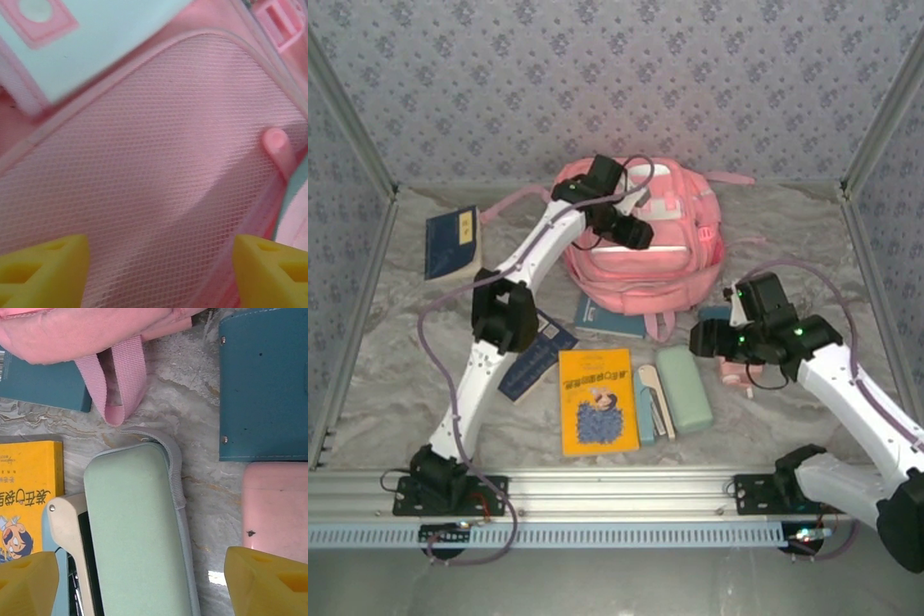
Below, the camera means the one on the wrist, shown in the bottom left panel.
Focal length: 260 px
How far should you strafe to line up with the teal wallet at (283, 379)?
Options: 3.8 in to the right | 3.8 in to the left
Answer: 3.8 in to the right
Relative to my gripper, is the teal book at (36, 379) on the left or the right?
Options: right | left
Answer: left
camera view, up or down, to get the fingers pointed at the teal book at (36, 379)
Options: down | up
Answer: up
